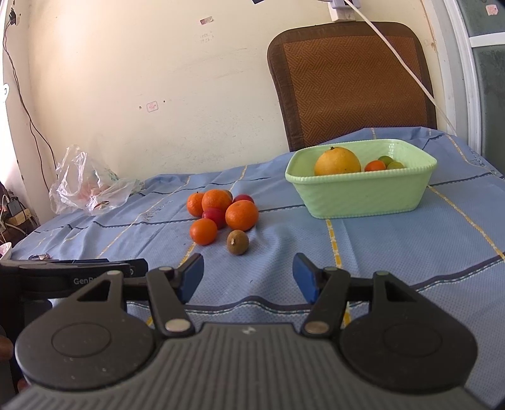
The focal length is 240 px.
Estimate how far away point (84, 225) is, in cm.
43.2
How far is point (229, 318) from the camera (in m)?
0.152
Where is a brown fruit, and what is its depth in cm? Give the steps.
Location: (237, 242)
Edge pixels: (237, 230), (237, 255)
Span in pixels = 255 - 230 = 25 px
Physical span: about 2.4 cm
Depth = focal length * physical span / span in pixels = 240 * 2.4 / 25 = 23.0 cm
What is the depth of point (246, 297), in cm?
16.3
